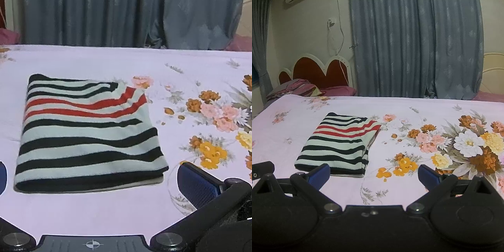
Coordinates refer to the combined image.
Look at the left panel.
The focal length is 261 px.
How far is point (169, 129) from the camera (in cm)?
48.6
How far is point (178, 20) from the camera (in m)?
1.701
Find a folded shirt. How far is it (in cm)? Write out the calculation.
Location: (89, 135)
Endpoints: (21, 132), (159, 145)
Size in pixels = sqrt((159 - 21)^2 + (145 - 132)^2) = 139 px
True size ≈ 22.0 cm
Depth = focal length * true size / size in pixels = 261 * 22.0 / 139 = 41.3 cm
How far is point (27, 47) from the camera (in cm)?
80.5
